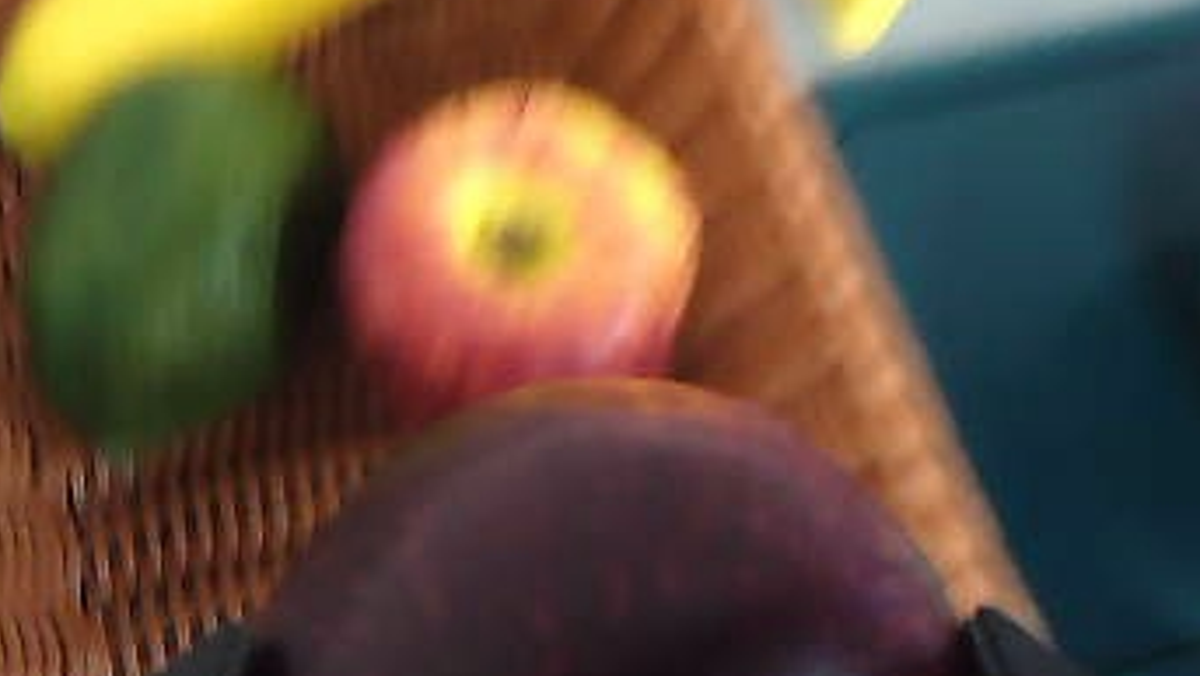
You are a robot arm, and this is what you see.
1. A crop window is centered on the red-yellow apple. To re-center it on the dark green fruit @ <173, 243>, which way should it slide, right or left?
left
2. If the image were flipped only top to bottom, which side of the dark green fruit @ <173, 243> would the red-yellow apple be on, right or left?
right
